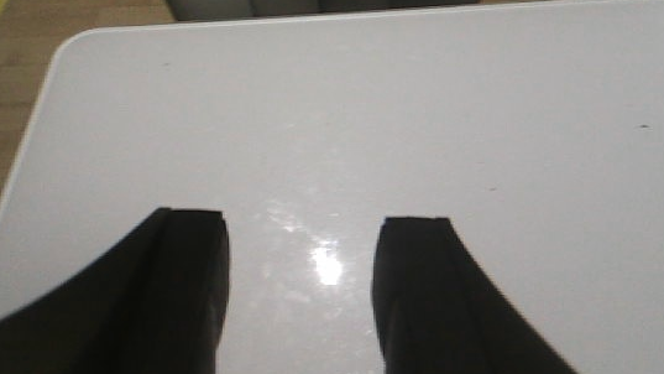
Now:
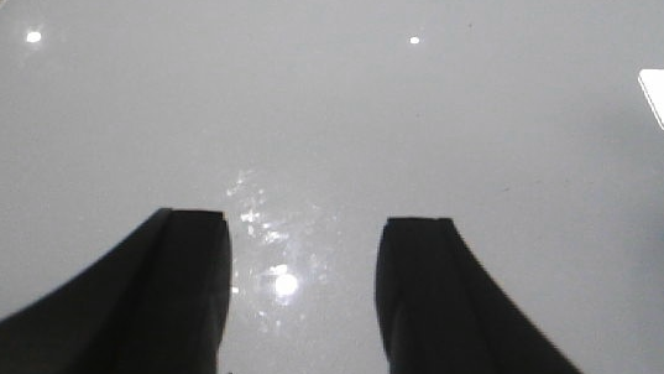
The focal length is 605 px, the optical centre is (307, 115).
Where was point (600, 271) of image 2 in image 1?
out of view
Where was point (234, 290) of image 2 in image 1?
out of view
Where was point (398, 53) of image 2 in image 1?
hidden
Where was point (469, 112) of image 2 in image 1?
hidden
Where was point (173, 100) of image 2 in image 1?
hidden
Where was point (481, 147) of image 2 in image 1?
out of view
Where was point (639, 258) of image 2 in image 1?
out of view
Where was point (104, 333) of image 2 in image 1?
on the gripper
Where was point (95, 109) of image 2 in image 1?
hidden
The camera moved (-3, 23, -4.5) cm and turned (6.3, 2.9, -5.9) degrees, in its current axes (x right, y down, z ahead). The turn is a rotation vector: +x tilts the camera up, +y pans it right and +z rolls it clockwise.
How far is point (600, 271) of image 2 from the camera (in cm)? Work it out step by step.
Match in image 1: out of view, so can't triangulate
Depth ≈ 39.6 cm
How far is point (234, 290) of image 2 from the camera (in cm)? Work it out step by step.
Match in image 1: out of view, so can't triangulate
Depth ≈ 38.6 cm
